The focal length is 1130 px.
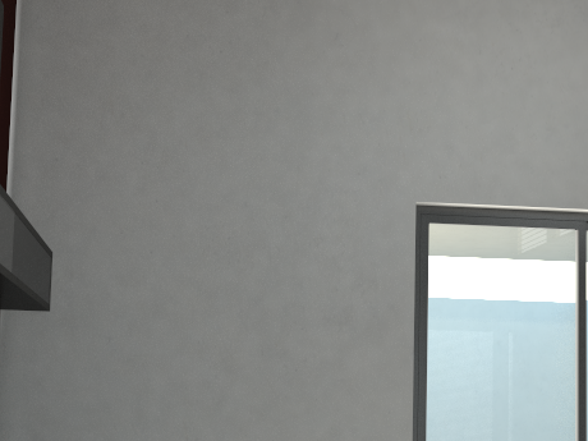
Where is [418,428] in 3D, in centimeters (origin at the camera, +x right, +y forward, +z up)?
(70, 627, -116)

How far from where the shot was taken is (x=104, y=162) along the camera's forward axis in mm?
6230

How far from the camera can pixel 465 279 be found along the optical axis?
6.44 m

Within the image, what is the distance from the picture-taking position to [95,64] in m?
6.31

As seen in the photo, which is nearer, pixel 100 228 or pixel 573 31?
pixel 100 228

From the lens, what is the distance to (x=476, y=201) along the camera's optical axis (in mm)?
6417

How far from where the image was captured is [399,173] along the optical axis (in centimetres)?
640

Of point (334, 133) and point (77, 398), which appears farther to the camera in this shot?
point (334, 133)

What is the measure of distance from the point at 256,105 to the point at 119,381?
1.70 metres

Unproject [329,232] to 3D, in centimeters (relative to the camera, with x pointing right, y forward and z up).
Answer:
(19, 630, -7)

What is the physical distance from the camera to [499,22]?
661 centimetres

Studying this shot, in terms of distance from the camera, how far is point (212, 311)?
6159mm

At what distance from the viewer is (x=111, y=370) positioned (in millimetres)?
6049

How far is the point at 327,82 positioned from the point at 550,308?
1.81m

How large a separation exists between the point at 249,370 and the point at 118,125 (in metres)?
1.52

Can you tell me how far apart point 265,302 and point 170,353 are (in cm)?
59

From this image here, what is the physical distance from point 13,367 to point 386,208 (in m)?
2.21

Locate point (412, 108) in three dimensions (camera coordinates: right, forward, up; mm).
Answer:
(668, 6466, 633)

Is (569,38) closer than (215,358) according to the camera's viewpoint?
No

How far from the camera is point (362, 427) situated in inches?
242

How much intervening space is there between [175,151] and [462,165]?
161cm
